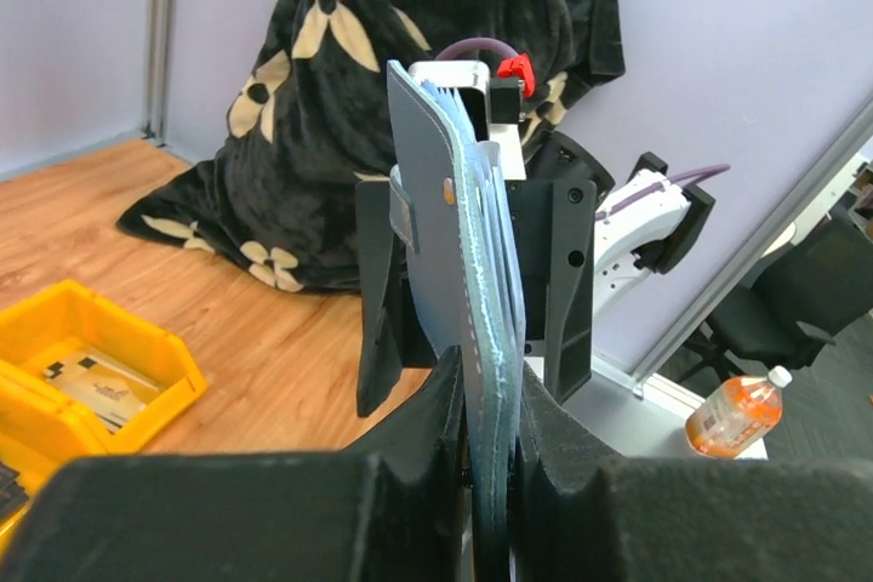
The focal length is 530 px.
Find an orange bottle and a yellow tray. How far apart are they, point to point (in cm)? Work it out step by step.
Orange bottle: pixel (737, 415), depth ≈ 86.1 cm
Yellow tray: pixel (41, 429), depth ≈ 47.0 cm
Offset across the image ≈ 81.6 cm
Depth offset = 86.1 − 47.0 = 39.1 cm
Total distance = √(offset across the image² + depth offset²) = √(81.6² + 39.1²) = 90.5 cm
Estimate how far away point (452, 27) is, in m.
0.582
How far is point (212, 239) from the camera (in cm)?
77.5
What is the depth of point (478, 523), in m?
0.090
